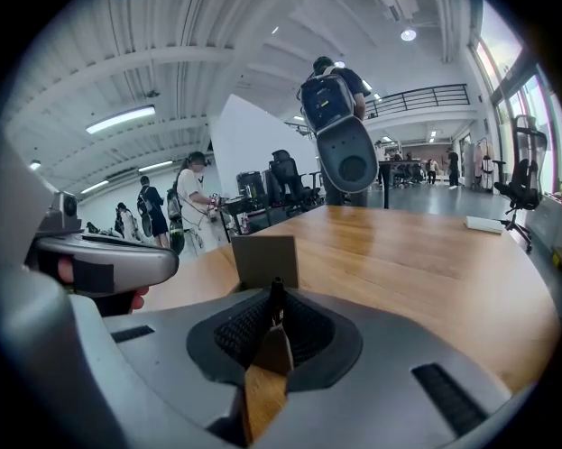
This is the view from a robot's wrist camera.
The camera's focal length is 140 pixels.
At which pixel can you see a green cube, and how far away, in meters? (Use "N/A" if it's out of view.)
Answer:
N/A
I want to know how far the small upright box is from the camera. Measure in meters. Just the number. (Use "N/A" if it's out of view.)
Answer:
0.16
